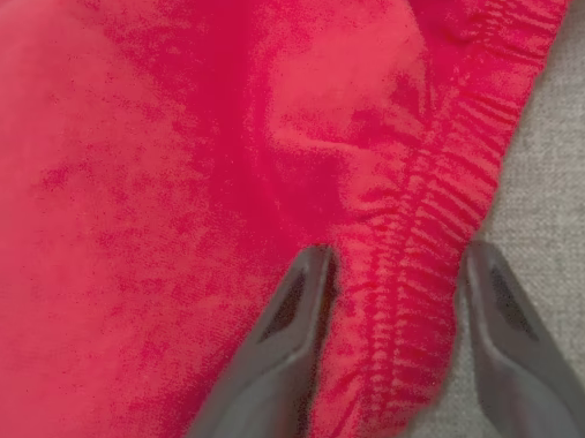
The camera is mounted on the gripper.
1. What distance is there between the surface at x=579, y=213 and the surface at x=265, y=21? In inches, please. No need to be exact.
3 in
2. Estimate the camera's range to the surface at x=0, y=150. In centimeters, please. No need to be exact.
11 cm
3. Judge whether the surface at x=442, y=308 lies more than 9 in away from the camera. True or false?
false
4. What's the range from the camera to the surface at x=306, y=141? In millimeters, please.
116 mm
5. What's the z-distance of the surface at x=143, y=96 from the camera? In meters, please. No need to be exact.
0.12 m
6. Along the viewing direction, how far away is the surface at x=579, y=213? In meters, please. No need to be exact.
0.10 m
